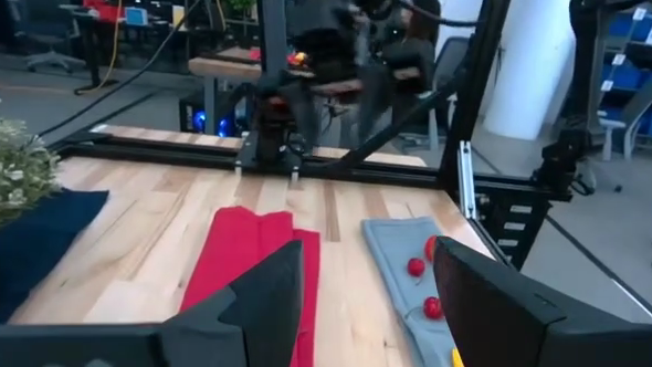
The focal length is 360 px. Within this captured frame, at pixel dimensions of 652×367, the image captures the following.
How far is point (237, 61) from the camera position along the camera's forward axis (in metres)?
1.996

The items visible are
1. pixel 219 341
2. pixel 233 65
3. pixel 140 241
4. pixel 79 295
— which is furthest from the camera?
pixel 233 65

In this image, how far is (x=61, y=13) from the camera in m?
3.924

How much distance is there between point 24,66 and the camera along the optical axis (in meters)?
4.294

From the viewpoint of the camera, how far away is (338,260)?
1.571ft

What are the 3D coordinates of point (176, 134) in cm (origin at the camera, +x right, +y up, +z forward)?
(-34.6, 11.4, 83.7)

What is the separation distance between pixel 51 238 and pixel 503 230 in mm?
794

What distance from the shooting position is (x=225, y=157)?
713 millimetres

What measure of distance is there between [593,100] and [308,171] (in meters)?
0.565

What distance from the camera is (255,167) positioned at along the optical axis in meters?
0.682

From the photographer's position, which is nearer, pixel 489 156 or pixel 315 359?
pixel 315 359

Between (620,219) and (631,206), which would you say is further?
(631,206)

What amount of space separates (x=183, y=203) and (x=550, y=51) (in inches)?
178.65

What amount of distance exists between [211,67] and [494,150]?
3.036 metres

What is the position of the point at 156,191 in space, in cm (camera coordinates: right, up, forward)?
(-27.6, -1.4, 58.6)

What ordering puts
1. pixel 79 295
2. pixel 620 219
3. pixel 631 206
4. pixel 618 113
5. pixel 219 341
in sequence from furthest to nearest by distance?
pixel 618 113, pixel 631 206, pixel 620 219, pixel 79 295, pixel 219 341

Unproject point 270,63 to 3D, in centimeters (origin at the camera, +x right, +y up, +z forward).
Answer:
(-10.0, 21.4, 64.7)

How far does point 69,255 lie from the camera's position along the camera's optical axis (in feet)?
1.390

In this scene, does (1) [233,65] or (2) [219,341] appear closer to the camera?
(2) [219,341]

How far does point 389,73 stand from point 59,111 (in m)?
3.709

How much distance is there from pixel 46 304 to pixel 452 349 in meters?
0.404

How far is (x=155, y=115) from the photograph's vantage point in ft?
10.976

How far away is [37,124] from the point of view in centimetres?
280.5
